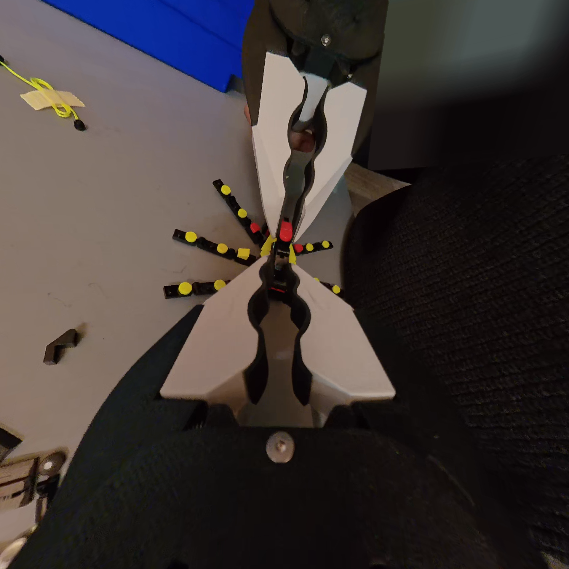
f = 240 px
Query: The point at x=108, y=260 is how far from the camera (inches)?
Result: approx. 6.0 inches
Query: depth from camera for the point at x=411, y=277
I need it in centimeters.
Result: approx. 18.2 centimeters
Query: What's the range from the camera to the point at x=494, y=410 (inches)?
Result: approx. 4.9 inches
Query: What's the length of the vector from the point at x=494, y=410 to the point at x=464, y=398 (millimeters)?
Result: approx. 14 millimeters
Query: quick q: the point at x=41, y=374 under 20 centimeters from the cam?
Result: yes
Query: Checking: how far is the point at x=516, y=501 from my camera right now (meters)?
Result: approx. 0.115 meters
